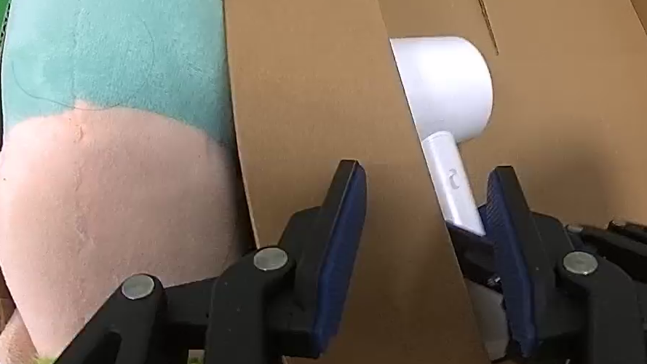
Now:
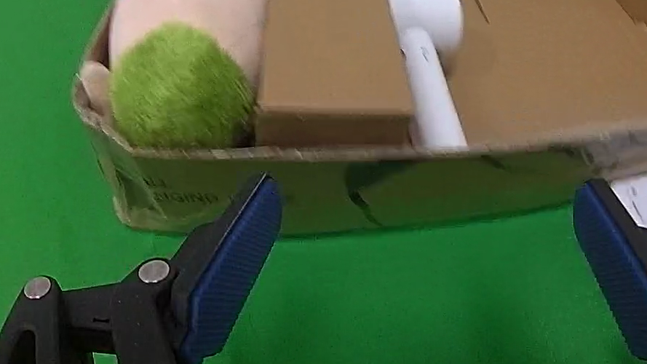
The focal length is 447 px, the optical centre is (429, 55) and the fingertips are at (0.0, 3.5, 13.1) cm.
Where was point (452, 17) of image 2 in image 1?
[476, 96]
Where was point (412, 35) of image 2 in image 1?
[435, 148]
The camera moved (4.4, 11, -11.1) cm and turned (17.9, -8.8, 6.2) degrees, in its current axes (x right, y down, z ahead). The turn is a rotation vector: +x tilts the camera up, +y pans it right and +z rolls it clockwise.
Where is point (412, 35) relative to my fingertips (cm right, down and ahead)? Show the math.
In image 1: (435, 148)
Lens distortion: small
Corrected for the turn = (435, 148) rotated by (-17.9, 8.8, -6.2) degrees = (530, 307)
Disparity in y = 307 - 35 = 272 px
Pixels from centre = 307 - 55 = 252 px
Depth = (focal length * move down - pixels from centre * move ahead) / disparity = (447 * 11 - 252 * (-11.1)) / 272 = (4917 - (-2797.2)) / 272 = 7714.2 / 272 = 28.4 cm
Right of the camera = (x - centre x) * depth / focal length = (412 - 429) * 28.4 / 447 = -1.1 cm
Down from the camera = (y - centre y) * depth / focal length = (35 - 55) * 28.4 / 447 = -1.3 cm
From the fingertips = (right, down, depth) - fingertips = (-1.1, -1.3, 28.4) - (0.0, 3.5, 13.1) = (-1.1, -4.8, 15.3) cm
Between the fingers? no
